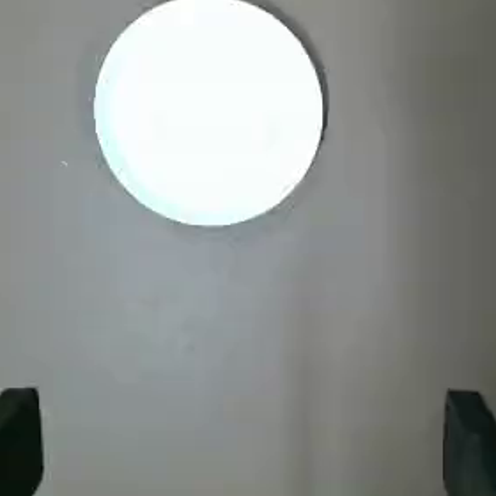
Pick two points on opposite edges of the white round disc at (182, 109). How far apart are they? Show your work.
Actual span ≈ 18.6 cm
Endpoints: (94, 109), (323, 109)
Apparent span = 323 - 94 = 229 px
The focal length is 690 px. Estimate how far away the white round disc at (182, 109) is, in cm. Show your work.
Depth = focal length * actual span / apparent span = 690 * 18.6 / 229 = 56.0 cm
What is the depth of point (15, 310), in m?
0.608
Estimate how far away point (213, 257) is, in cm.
59.1
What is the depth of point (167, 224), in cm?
58.9
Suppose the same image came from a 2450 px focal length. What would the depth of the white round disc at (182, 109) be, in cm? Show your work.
Depth = focal length * actual span / apparent span = 2450 * 18.6 / 229 = 199.0 cm
